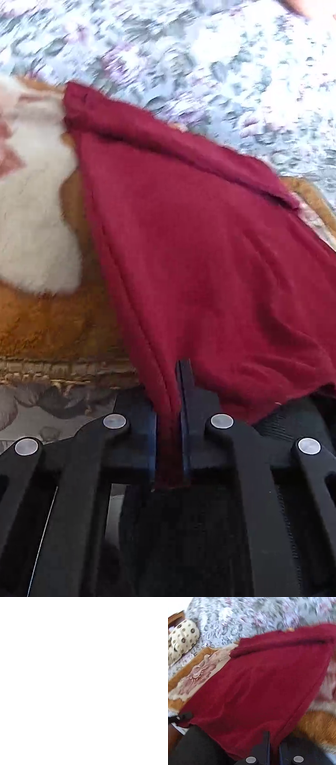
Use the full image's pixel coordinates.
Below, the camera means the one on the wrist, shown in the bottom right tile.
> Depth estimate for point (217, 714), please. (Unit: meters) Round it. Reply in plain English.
The camera sees point (217, 714) at a depth of 0.24m.
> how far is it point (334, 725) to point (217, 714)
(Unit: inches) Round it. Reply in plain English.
The estimated distance from point (217, 714) to point (334, 725) is 8in.
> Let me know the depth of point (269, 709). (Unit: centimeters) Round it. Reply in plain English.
The distance from the camera to point (269, 709) is 19cm.
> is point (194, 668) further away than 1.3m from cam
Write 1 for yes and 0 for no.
0
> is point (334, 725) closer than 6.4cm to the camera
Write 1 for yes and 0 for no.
0
